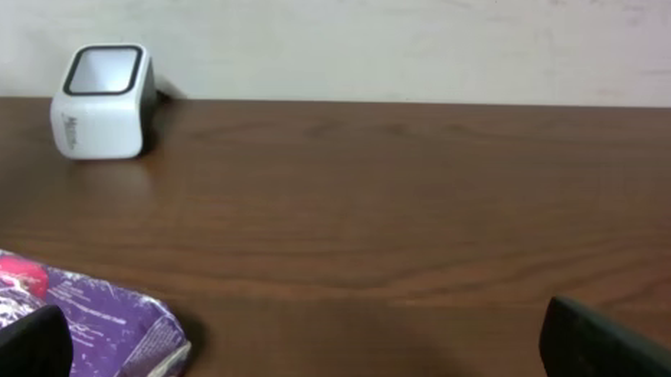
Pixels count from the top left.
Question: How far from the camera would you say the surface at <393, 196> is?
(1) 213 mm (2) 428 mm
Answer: 2

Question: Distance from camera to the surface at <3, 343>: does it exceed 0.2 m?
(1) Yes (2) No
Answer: 2

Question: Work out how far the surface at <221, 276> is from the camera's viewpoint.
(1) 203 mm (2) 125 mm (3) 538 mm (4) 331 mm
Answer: 4

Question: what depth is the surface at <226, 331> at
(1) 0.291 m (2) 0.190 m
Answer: 1

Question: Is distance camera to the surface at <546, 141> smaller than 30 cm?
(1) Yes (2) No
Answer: 2

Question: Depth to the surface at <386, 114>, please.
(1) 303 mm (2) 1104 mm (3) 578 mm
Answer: 3

